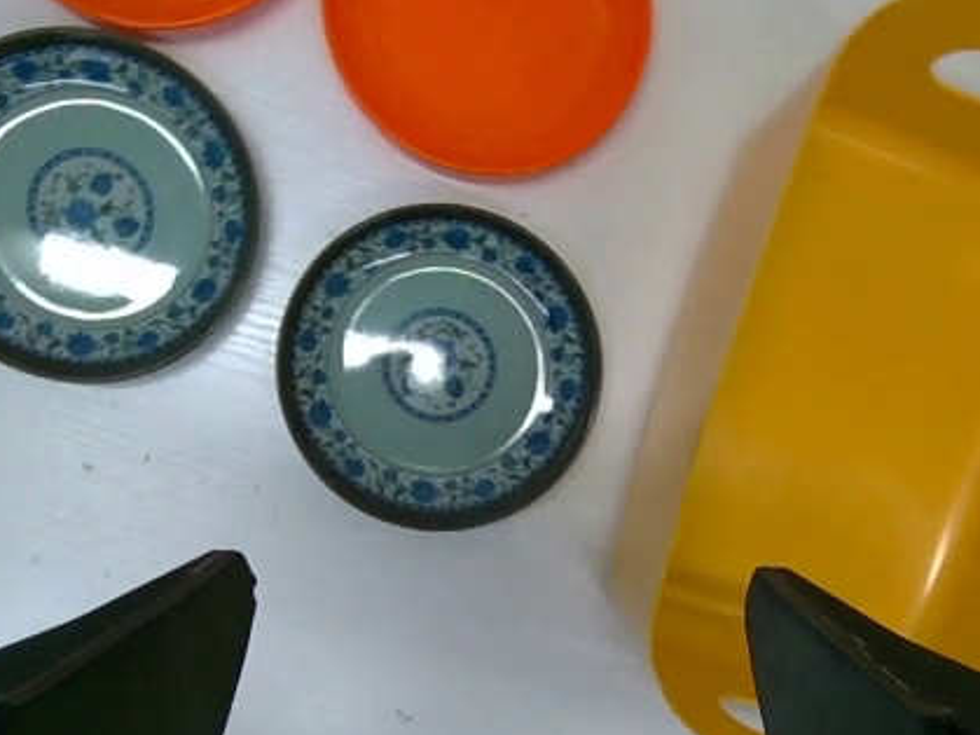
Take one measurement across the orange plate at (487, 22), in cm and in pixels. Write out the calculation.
True size ≈ 14.6 cm
Edges: (330, 39), (649, 39)
Size in pixels = 649 − 330 = 319 px
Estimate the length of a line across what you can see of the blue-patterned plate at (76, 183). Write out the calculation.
True size ≈ 14.8 cm
Edges: (76, 31), (76, 378)
Size in pixels = 378 − 31 = 347 px
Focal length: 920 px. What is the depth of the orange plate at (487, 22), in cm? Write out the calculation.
Distance = focal length × true size / size in pixels = 920 × 14.6 / 319 = 42.1 cm
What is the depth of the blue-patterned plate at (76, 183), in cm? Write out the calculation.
Distance = focal length × true size / size in pixels = 920 × 14.8 / 347 = 39.2 cm
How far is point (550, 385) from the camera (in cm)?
44.6
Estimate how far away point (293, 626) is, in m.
0.444
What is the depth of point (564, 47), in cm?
43.0
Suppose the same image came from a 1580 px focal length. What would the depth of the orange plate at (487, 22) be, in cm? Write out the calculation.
Distance = focal length × true size / size in pixels = 1580 × 14.6 / 319 = 72.3 cm
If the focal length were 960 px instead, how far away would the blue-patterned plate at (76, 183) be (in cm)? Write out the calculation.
Distance = focal length × true size / size in pixels = 960 × 14.8 / 347 = 40.9 cm
